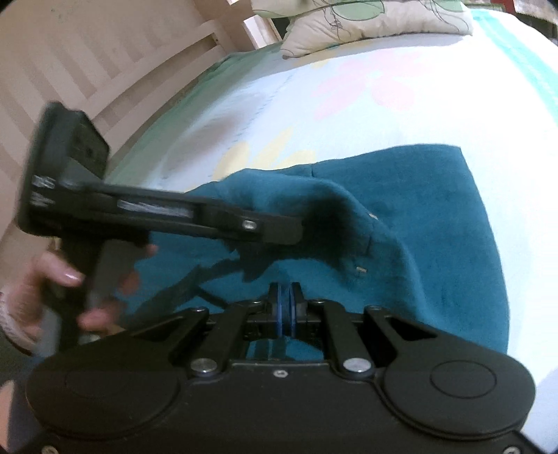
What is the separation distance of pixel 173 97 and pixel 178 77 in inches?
3.76

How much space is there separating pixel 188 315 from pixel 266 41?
4.309ft

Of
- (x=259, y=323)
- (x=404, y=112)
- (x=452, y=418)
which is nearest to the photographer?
(x=452, y=418)

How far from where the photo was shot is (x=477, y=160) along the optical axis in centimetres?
21.1

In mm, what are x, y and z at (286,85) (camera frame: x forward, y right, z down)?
(526, 9, -330)

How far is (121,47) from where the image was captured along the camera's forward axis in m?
0.636

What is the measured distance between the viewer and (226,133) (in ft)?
1.711

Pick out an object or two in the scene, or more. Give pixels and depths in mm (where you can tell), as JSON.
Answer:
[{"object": "pillow", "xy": [366, 21], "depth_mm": 416}, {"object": "slatted wooden rail", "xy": [104, 70], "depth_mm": 610}, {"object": "pants", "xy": [435, 227]}]

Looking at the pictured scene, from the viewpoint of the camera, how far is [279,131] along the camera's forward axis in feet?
1.366

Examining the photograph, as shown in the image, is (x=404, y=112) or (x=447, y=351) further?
(x=404, y=112)

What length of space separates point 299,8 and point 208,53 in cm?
68.3

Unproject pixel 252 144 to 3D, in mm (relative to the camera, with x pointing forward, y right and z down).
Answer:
(436, -53, -152)

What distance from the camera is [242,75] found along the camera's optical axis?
761mm

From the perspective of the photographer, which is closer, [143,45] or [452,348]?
[452,348]

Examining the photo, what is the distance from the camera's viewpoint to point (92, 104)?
0.605m

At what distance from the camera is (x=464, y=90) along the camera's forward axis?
268 mm

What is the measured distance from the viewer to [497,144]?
0.674 feet

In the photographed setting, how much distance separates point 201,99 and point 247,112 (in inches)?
15.49
